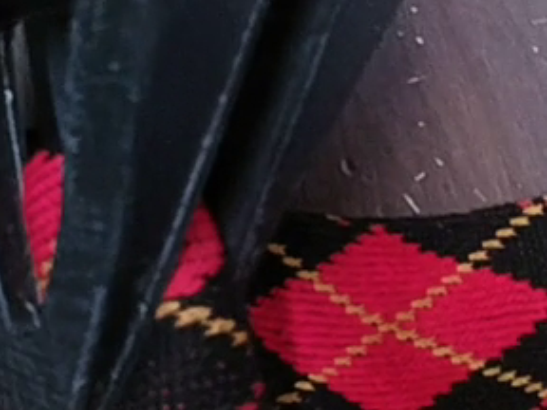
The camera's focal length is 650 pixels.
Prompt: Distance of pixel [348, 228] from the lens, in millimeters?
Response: approximately 117 millimeters

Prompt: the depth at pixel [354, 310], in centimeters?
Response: approximately 11.0 centimeters

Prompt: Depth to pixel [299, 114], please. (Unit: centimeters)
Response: approximately 7.9 centimeters

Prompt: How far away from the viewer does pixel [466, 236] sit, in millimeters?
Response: approximately 117 millimeters

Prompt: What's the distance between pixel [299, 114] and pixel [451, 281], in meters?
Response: approximately 0.051 meters

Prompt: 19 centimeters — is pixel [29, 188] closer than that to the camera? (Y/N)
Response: Y

